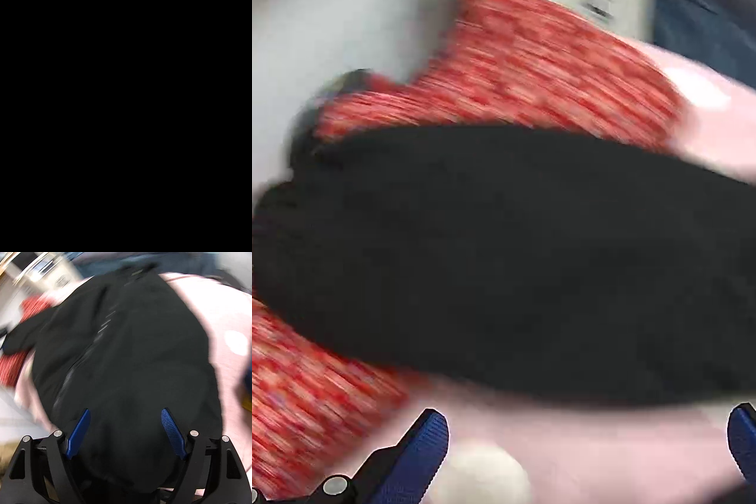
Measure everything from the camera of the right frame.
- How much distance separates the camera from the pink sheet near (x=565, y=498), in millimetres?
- 210 millimetres.
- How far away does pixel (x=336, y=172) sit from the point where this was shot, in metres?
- Looks like 0.228 metres.
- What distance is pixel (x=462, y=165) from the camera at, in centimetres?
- Pixel (x=462, y=165) sits about 22.5 centimetres away.
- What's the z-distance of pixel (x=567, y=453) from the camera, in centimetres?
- I'd say 22.7 centimetres.
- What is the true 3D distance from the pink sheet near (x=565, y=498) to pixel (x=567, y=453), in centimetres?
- approx 3.4 centimetres
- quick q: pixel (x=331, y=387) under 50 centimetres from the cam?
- yes
